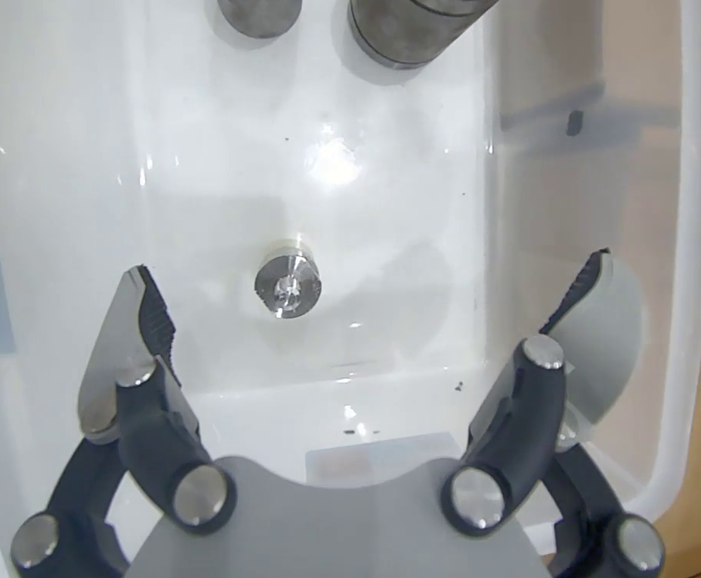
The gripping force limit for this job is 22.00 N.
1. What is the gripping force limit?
The gripping force limit is 22.00 N.
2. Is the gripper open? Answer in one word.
Yes
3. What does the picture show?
An open two-fingered gripper hovers over a shiny white bin holding a small silvery metal piece, with two dull grey rounded objects at the top edge.
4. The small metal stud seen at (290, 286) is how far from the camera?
0.136 metres
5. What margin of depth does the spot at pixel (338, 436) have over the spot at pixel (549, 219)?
0.061 metres
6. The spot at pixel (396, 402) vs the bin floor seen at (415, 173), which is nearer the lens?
the bin floor seen at (415, 173)
